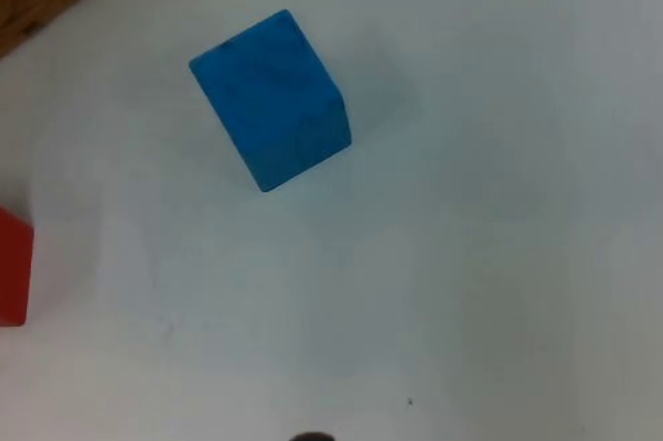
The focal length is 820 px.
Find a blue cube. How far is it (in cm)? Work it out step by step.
Pixel: (275, 118)
Opposite edges: (238, 34), (314, 164)
Size in the image = sqrt((314 - 238)^2 + (164 - 34)^2) = 151 px
Actual size: about 6.7 cm
Distance = focal length * actual size / size in the image = 820 * 6.7 / 151 = 36.4 cm
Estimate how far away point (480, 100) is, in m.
0.396
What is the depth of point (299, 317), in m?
0.371
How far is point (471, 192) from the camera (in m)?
0.383
